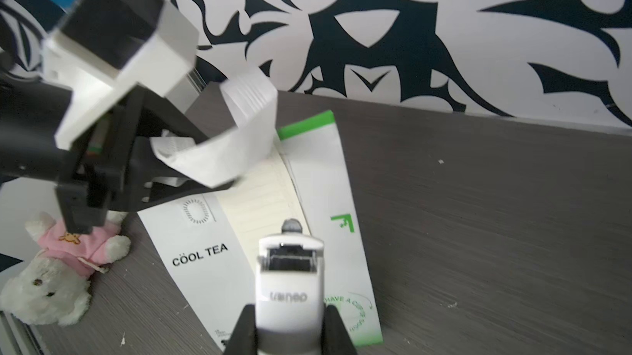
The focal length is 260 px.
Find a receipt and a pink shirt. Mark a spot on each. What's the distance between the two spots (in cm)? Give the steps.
Receipt: pixel (199, 167), depth ≈ 16.4 cm
Pink shirt: pixel (65, 246), depth ≈ 52.3 cm
Difference in the image plane ≈ 43.1 cm
Depth difference = 52.3 - 16.4 = 35.9 cm
Distance = √(difference in the image plane² + depth difference²) = √(43.1² + 35.9²) = 56.1 cm
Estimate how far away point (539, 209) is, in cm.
35.0
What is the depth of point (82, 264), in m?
0.538
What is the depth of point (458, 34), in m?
0.401
